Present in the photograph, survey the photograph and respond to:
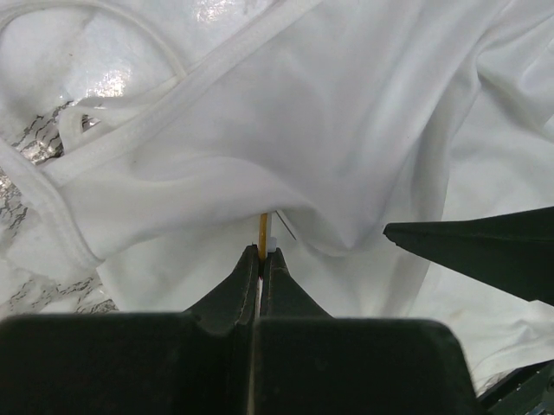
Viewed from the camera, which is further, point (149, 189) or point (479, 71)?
point (479, 71)

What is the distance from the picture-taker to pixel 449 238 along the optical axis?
12.7 cm

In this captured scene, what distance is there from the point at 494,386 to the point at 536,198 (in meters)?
0.199

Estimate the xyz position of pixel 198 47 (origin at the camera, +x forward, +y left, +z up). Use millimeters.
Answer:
(134, 32, 65)

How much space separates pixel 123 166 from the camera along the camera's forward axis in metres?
0.132

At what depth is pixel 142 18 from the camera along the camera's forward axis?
0.124 metres

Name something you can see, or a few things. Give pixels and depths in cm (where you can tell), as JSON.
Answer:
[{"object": "clothing", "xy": [346, 130], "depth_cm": 16.3}, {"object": "brooch", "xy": [262, 228]}]

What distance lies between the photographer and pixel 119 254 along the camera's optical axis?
0.501ft

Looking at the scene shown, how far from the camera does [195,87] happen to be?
0.137 m

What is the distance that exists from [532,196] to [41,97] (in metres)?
0.279

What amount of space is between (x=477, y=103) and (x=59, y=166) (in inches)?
7.96

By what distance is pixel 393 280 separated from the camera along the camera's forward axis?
0.215 meters

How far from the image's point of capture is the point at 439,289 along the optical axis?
9.17 inches

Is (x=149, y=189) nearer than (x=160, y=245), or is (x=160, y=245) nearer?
(x=149, y=189)

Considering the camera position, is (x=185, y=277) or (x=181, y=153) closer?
(x=181, y=153)

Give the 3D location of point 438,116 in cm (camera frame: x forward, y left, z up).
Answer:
(17.3, -8.2, 4.9)

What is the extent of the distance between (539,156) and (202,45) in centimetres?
21.3

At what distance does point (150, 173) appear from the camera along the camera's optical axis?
13.4 cm
